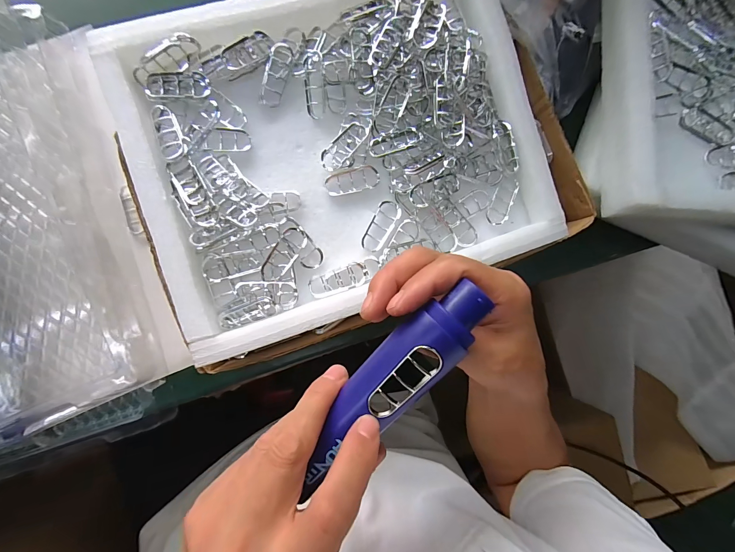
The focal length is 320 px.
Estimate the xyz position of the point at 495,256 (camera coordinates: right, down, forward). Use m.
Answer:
(0.116, -0.018, 0.291)

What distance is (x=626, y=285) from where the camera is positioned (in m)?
0.695

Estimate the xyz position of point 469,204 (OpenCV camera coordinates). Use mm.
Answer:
(99, -70, 313)

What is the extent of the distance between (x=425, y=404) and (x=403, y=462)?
0.565ft

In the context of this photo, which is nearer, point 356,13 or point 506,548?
point 506,548

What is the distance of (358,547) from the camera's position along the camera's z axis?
0.267 metres

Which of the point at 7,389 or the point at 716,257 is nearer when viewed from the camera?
the point at 7,389

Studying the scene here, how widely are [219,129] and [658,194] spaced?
1.255 feet

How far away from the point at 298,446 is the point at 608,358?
0.800 m

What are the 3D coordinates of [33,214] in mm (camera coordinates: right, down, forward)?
(-274, -50, 265)

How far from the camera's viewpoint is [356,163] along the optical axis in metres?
0.301

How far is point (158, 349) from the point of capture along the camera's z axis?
32.5cm

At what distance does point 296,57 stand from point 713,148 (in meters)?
0.394

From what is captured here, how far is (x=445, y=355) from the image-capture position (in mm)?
174

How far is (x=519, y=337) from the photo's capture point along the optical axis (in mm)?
206

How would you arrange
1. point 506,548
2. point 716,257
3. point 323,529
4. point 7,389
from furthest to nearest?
point 716,257 → point 7,389 → point 506,548 → point 323,529

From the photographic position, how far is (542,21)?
32.1 centimetres

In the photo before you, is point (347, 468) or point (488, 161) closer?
point (347, 468)

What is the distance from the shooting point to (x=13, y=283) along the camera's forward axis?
0.851 ft

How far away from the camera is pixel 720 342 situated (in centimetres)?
73.8

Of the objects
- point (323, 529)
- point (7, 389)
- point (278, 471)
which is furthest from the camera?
point (7, 389)

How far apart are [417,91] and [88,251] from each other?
326 mm

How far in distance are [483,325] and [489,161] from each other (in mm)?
183
